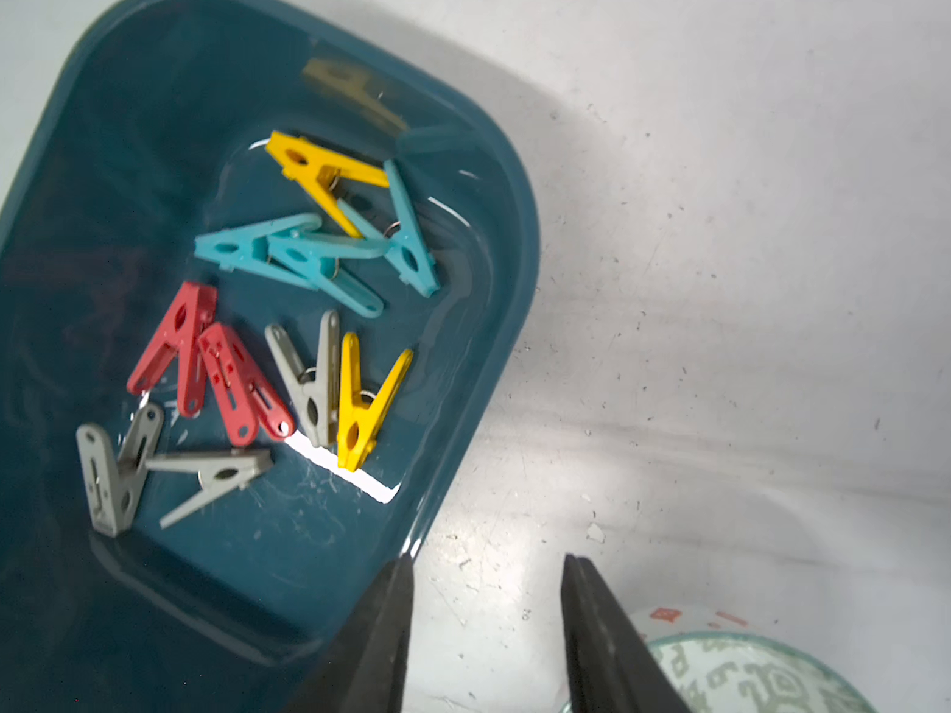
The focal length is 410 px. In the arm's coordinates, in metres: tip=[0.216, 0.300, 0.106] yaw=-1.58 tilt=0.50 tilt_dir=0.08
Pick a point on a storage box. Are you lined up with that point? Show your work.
Storage box: pixel (107, 141)
Going straight down, the gripper lands at: (504, 475)
Offset right in the picture ~ -0.139 m
Offset up in the picture ~ 0.119 m
Picture right, in the arm's axes = (cos(yaw), sin(yaw)) = (cos(-1.58), sin(-1.58)) = (-0.009, -1.000)
Picture up, in the arm's axes = (-sin(yaw), cos(yaw)) = (1.000, -0.009)
Move = offset right * picture right + offset up * picture up = -0.139 * (-0.009, -1.000) + 0.119 * (1.000, -0.009) = (0.120, 0.138) m
Target = tip + move = (0.216, 0.300) + (0.120, 0.138) = (0.336, 0.438) m
Distance to move = sqrt(0.120**2 + 0.138**2) = 0.183 m
Lined up (within 0.02 m)? 0.183 >= 0.02, so no
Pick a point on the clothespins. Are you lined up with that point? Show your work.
Clothespins: pixel (238, 377)
Going straight down, the gripper lands at: (504, 475)
Offset right in the picture ~ -0.116 m
Offset up in the picture ~ 0.041 m
Picture right, in the arm's axes = (cos(yaw), sin(yaw)) = (cos(-1.58), sin(-1.58)) = (-0.009, -1.000)
Picture up, in the arm's axes = (-sin(yaw), cos(yaw)) = (1.000, -0.009)
Move = offset right * picture right + offset up * picture up = -0.116 * (-0.009, -1.000) + 0.041 * (1.000, -0.009) = (0.042, 0.116) m
Target = tip + move = (0.216, 0.300) + (0.042, 0.116) = (0.258, 0.416) m
Distance to move = sqrt(0.042**2 + 0.116**2) = 0.123 m
Lined up (within 0.02 m)? 0.123 >= 0.02, so no
